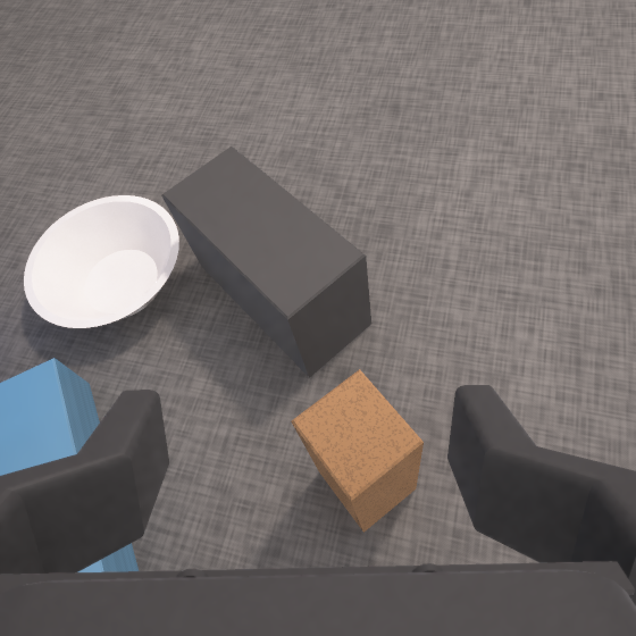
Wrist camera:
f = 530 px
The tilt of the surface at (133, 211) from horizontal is 54°.
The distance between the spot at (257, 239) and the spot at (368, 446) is 0.101 metres.
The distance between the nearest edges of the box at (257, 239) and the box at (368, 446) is 0.038 metres.
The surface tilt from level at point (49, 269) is 54°.
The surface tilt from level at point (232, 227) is 0°.
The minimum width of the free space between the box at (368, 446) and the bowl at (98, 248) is 0.111 metres.
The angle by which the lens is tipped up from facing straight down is 30°.
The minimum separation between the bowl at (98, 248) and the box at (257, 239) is 0.004 metres.
